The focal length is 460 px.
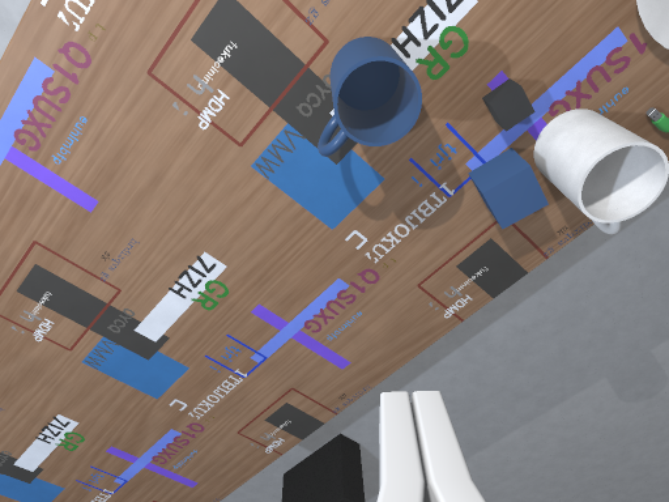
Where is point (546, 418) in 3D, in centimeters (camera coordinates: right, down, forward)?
(96.3, 76.1, 210.0)

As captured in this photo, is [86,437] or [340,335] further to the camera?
[86,437]

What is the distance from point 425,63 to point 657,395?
2241 mm

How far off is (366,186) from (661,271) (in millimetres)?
1640

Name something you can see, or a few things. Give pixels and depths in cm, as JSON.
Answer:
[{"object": "plug", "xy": [659, 119], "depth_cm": 46.4}, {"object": "cube", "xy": [508, 105], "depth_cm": 43.1}, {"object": "mug", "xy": [370, 96], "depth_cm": 44.7}, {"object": "block", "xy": [508, 187], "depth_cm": 45.4}]

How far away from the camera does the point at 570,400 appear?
80.20 inches

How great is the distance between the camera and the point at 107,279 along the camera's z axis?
0.556 m

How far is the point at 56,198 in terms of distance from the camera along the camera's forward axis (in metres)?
0.497

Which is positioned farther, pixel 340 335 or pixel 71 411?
pixel 71 411

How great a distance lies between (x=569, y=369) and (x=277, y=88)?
192.0cm

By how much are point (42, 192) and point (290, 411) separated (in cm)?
44.0

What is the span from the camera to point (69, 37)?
1.357 feet

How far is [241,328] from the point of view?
23.85 inches

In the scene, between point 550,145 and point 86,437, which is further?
point 86,437

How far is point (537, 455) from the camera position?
7.380ft

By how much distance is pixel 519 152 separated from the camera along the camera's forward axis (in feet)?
1.601

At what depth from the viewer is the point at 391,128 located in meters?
0.394

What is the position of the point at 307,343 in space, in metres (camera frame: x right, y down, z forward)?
(-0.036, 0.124, 0.624)
